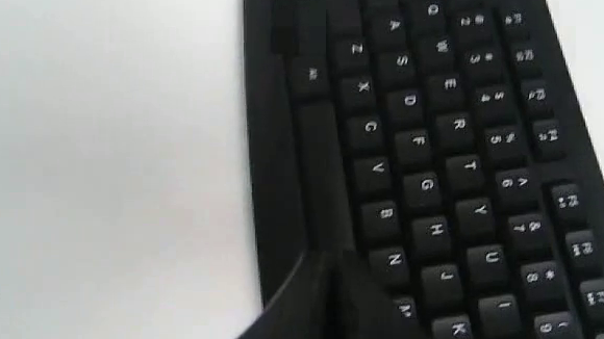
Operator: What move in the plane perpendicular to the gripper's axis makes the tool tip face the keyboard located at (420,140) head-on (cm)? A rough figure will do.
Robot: right 4, then up 1
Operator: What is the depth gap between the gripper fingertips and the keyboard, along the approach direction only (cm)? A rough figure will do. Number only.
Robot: 10
